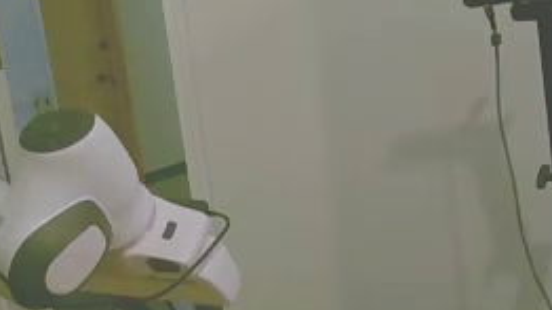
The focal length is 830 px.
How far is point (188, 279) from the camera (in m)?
0.85
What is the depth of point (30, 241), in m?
0.69
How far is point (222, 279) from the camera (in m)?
0.83
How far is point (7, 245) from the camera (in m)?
0.70
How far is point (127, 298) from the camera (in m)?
0.94
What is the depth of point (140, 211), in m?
0.79
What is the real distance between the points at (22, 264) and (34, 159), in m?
0.09
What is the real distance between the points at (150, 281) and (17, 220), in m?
0.20
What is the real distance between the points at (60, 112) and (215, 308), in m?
0.30
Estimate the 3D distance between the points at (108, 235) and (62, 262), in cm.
5.4
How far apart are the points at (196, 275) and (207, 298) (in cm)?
5.4
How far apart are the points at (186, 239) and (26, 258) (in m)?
0.17
